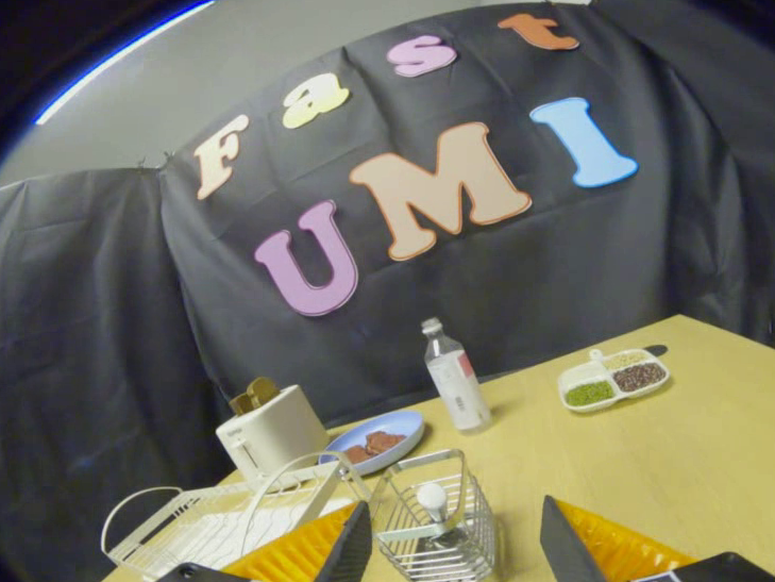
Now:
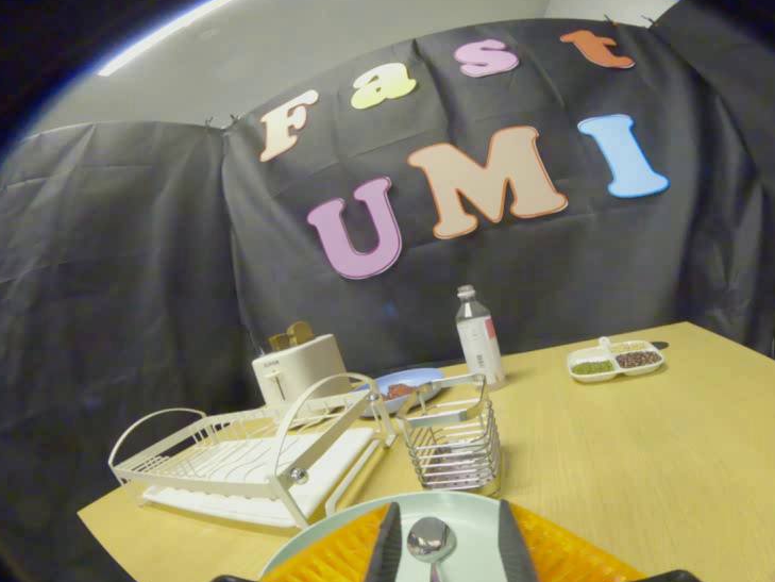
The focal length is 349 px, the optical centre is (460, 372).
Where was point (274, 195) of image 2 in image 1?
[218, 234]
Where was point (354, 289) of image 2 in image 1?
[317, 327]
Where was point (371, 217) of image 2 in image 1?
[321, 246]
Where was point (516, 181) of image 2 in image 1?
[471, 185]
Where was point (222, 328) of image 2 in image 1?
[188, 385]
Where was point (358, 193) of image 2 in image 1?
[303, 221]
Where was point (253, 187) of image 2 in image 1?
[196, 229]
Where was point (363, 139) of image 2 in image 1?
[300, 161]
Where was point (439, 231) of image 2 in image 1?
[395, 252]
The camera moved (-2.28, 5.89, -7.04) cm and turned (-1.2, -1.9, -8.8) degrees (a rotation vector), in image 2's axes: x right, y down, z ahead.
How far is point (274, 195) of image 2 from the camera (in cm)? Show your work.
In image 1: (218, 234)
Lens distortion: too large to triangulate
Estimated depth ≈ 88.0 cm
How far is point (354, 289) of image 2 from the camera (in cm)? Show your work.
In image 1: (317, 327)
Lens distortion: too large to triangulate
Estimated depth ≈ 94.7 cm
